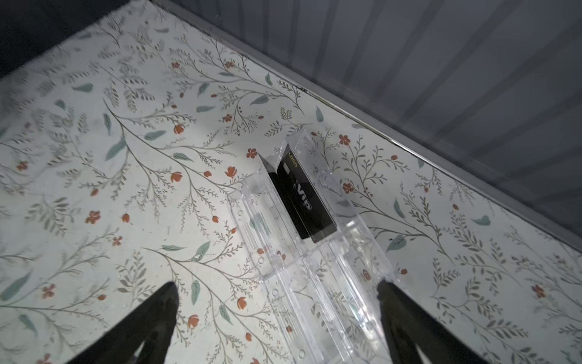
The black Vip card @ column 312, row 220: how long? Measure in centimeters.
8.4
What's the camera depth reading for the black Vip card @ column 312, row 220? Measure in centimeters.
19.3
